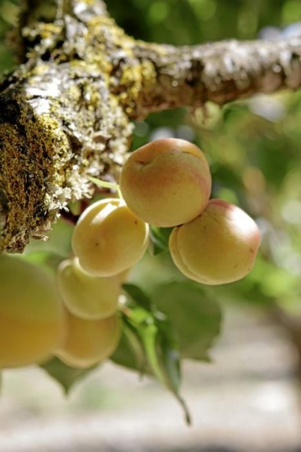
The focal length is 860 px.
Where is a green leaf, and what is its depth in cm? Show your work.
Pixel: (189, 316)
Opposite edges: (171, 282), (208, 359)
Apparent size = √((208 − 171)² + (359 − 282)²) = 85 px
Real size ≈ 5.4 cm
Depth = focal length × real size / apparent size = 860 × 5.4 / 85 = 54.6 cm
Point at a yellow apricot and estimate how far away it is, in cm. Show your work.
Pixel: (166, 182)
Opposite edges: (122, 192), (209, 172)
Apparent size = √((209 − 122)² + (192 − 172)²) = 89 px
Real size ≈ 3.9 cm
Depth = focal length × real size / apparent size = 860 × 3.9 / 89 = 37.7 cm
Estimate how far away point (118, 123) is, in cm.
45.3
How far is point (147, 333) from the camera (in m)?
0.502
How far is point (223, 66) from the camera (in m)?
0.503
